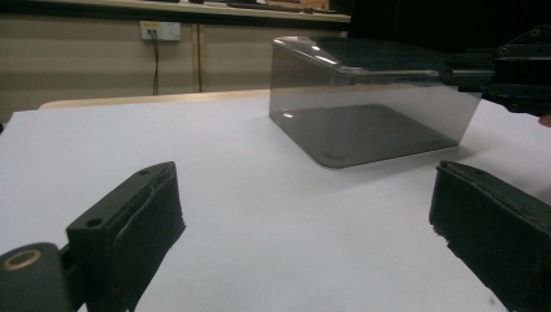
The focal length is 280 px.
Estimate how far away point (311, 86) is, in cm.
28.9
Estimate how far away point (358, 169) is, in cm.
30.0
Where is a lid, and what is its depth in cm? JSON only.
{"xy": [355, 56], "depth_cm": 30.0}
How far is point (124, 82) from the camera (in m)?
1.33
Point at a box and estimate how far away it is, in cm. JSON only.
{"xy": [364, 107], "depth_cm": 26.6}
